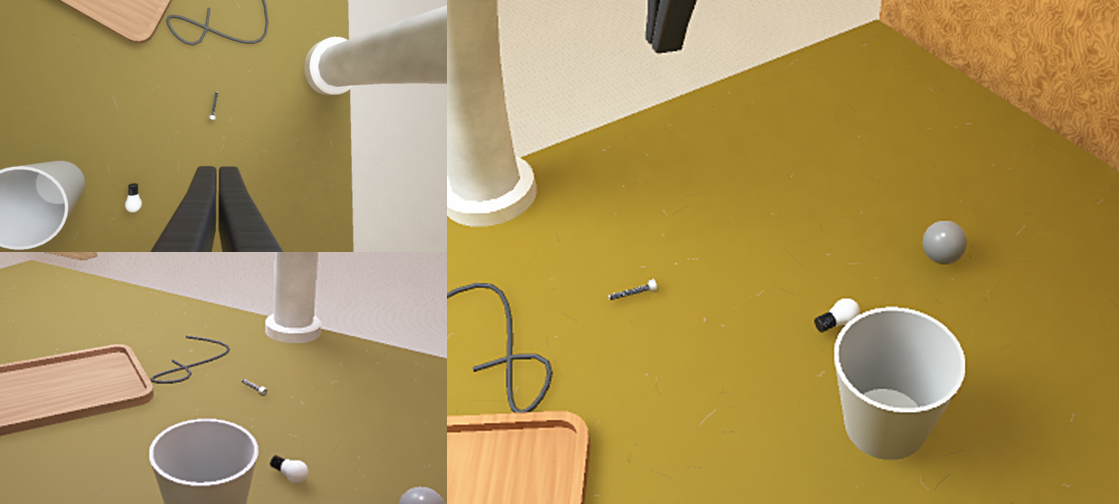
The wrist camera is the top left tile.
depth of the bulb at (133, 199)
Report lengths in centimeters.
33.0 cm
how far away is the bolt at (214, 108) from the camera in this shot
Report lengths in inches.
13.8 in
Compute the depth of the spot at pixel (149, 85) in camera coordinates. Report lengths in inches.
13.3 in
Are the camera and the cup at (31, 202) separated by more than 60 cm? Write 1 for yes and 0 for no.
0
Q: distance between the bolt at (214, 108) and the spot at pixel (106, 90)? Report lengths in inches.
6.1 in
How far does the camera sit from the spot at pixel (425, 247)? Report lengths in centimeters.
129.0 cm
